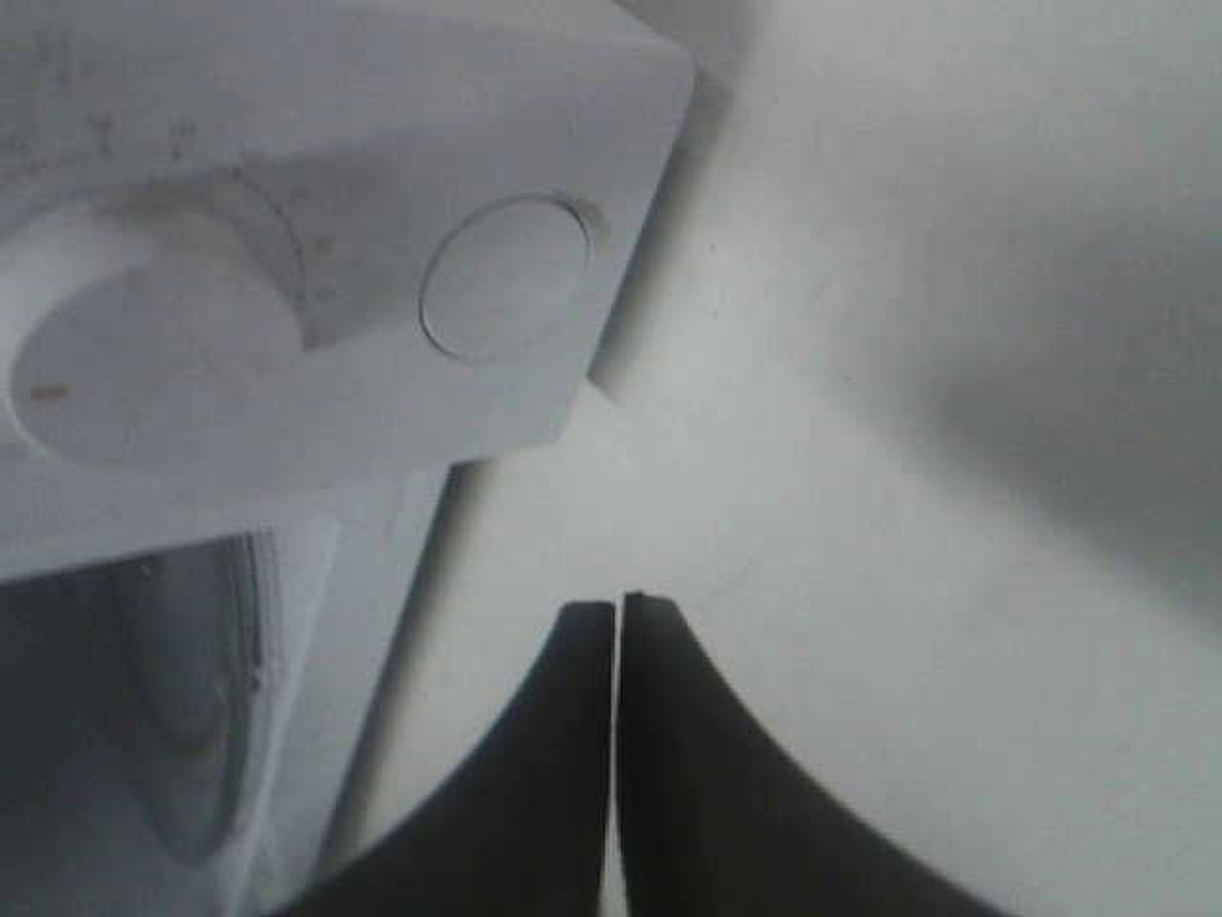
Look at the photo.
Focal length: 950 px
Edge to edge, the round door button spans 4 centimeters.
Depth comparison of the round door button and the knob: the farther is the round door button.
